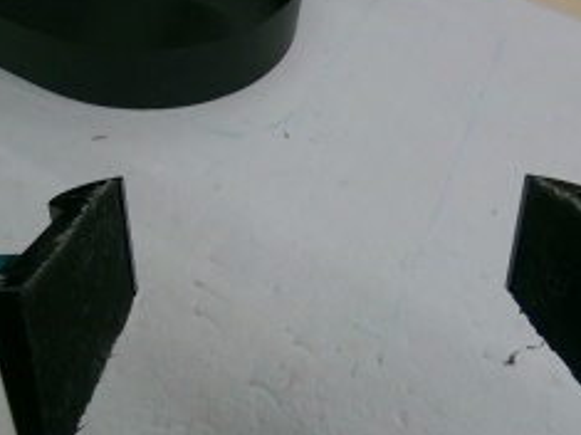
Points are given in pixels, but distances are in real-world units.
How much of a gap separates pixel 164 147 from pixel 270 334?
0.293 feet

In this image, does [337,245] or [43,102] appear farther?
[43,102]

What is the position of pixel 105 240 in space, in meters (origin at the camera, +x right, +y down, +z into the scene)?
(-0.033, 0.004, 0.096)

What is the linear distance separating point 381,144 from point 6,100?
15.7 cm

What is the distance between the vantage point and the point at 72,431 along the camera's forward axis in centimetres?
7.9

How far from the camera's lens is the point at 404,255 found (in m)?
0.201

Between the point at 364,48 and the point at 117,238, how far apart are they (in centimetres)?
20.6

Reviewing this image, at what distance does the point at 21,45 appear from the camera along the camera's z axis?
0.690 ft

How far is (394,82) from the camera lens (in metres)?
0.261

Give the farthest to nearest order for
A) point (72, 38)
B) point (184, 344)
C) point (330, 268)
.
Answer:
point (72, 38) → point (330, 268) → point (184, 344)

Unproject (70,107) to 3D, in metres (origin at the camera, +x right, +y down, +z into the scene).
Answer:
(-0.091, -0.045, 0.220)

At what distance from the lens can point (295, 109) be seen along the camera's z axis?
23.9 cm

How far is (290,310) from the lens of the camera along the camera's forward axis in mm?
180

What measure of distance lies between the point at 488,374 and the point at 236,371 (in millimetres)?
83

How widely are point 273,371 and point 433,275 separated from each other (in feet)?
0.233

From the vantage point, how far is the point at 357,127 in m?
0.239

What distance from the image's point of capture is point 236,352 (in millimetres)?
168

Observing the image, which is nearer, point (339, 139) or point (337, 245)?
point (337, 245)

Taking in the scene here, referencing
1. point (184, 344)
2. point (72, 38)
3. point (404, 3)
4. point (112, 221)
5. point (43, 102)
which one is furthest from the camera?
point (404, 3)

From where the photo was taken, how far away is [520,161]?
241 mm

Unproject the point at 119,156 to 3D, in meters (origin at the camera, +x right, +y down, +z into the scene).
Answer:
(-0.066, -0.023, 0.208)

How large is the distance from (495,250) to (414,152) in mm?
55

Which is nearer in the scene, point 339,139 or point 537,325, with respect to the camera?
point 537,325
